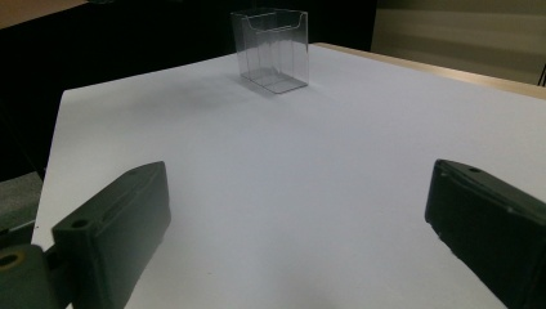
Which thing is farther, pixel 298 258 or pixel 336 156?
pixel 336 156

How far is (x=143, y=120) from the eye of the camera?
1.226ft

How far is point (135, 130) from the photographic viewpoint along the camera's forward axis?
0.351 meters

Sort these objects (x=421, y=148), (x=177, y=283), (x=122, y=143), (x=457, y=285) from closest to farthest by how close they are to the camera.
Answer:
(x=457, y=285) → (x=177, y=283) → (x=421, y=148) → (x=122, y=143)

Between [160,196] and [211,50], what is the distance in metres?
1.057

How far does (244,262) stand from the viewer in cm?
17.5

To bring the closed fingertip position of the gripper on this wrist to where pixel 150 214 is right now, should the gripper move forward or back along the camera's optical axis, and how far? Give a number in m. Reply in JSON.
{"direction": "back", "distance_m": 0.033}

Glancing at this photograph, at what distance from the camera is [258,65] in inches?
16.10

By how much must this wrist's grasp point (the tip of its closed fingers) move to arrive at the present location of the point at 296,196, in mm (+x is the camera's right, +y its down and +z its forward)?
(10, 27, 108)

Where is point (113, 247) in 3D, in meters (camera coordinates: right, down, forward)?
(-0.036, 0.021, 0.063)

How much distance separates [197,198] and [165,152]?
0.094 m

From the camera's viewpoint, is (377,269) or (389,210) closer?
(377,269)

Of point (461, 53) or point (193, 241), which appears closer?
point (193, 241)

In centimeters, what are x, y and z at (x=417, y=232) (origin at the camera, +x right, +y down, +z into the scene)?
(9.2, 5.0, 17.7)

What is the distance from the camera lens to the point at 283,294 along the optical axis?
0.154 m

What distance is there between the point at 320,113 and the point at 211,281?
0.755 feet

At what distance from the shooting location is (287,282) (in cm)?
16.0

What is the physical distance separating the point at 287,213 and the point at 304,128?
12.9cm

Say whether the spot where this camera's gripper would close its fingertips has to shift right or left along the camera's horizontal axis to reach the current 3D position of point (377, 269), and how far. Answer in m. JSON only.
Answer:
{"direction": "right", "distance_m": 0.052}

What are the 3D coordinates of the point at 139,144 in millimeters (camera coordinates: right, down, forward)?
(-152, -11, 319)

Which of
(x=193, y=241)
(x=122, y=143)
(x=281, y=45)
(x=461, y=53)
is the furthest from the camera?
(x=461, y=53)

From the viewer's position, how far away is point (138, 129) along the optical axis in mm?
353

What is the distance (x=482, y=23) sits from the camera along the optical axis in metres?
1.196

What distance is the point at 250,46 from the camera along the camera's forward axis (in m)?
0.410

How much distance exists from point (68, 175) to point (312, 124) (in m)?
0.258

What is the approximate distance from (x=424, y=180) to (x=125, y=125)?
1.147ft

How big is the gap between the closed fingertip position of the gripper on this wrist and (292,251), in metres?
0.086
